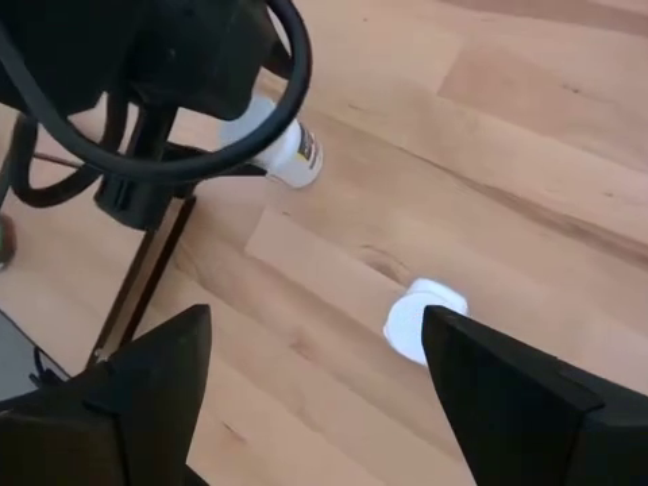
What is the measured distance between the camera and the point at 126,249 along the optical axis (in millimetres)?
370

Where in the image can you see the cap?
[419, 321]

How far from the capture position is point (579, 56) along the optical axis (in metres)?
0.318

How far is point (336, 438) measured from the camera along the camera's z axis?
34.8 cm

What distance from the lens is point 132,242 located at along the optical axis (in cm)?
36.9

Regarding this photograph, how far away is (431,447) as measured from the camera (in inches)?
12.85

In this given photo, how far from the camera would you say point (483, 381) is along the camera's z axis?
0.274 feet

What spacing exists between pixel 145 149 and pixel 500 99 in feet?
0.824

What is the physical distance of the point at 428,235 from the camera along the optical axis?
339mm

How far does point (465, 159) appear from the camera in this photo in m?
0.335

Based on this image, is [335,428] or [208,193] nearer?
[335,428]

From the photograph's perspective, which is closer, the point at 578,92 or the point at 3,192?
the point at 3,192

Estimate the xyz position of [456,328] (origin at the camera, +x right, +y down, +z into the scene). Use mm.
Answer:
(27, 18, 94)

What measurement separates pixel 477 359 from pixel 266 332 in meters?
0.303

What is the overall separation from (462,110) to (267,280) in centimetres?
20.2

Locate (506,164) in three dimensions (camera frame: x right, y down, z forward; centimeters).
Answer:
(12.9, -5.6, 32.6)

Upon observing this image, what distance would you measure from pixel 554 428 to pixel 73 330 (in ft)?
1.365

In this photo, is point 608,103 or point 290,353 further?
point 290,353
